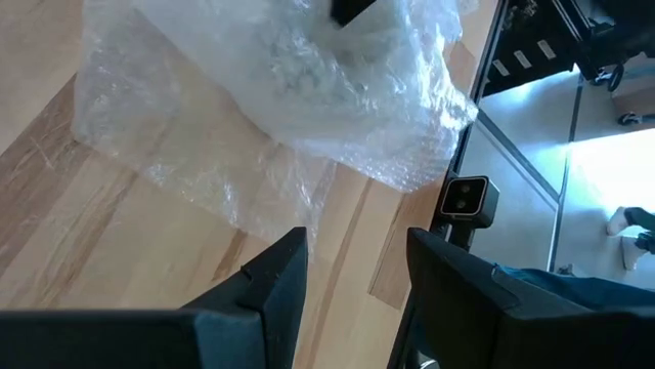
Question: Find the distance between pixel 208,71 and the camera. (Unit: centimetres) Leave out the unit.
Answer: 23.6

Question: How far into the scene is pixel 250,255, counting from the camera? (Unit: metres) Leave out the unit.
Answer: 0.244

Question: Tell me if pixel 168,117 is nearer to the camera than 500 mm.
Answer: Yep.

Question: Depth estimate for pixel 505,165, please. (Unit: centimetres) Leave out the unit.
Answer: 190.0

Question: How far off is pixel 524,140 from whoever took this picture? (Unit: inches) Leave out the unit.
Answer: 80.9

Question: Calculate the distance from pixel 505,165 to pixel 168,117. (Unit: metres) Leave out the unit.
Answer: 2.016

